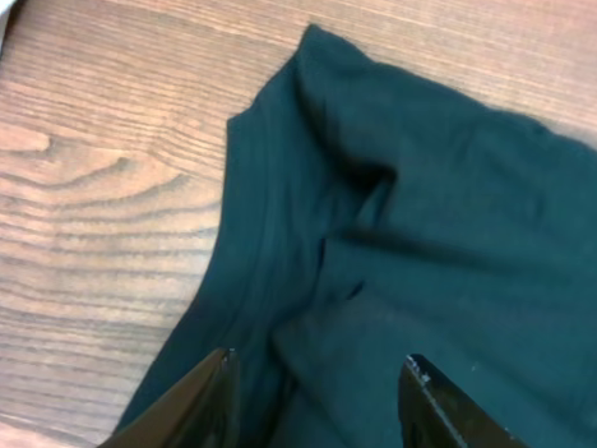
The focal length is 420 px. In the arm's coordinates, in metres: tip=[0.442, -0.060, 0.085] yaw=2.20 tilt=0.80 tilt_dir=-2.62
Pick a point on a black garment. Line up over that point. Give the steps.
Black garment: pixel (439, 235)
Going straight down, the gripper lands at: (298, 370)
Gap right in the picture: about 0.069 m
Gap up in the picture: about 0.064 m
Picture right, in the arm's axes = (cos(yaw), sin(yaw)) = (cos(2.20), sin(2.20)) = (-0.589, 0.808)
Picture up, in the arm's axes = (-sin(yaw), cos(yaw)) = (-0.808, -0.589)
Move = gap right * picture right + gap up * picture up = 0.069 * (-0.589, 0.808) + 0.064 * (-0.808, -0.589) = (-0.092, 0.018) m
Goal = tip + move = (0.442, -0.060) + (-0.092, 0.018) = (0.350, -0.042) m
Distance to move = sqrt((-0.092)^2 + 0.018^2) = 0.094 m
Lined up to begin with (within 0.02 m)? 0.094 >= 0.02, so no
